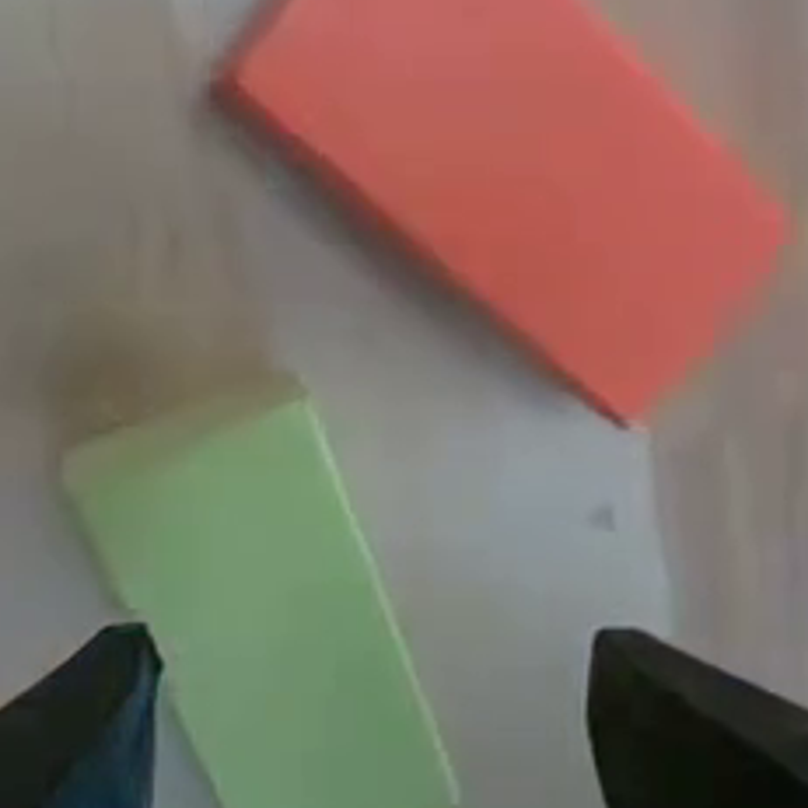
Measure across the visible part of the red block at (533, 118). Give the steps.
Physical span ~ 3.1 cm
Edge pixels: (415, 260), (610, 27)
Span in the image = sqrt((610 - 415)**2 + (260 - 27)**2) = 304 px
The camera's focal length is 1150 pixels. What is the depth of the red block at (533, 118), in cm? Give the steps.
Distance from the camera = focal length * physical span / span in the image = 1150 * 3.1 / 304 = 11.7 cm
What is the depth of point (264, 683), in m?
0.138
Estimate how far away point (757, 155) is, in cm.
13.7
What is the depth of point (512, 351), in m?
0.140
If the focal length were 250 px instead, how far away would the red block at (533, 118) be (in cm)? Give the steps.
Distance from the camera = focal length * physical span / span in the image = 250 * 3.1 / 304 = 2.5 cm
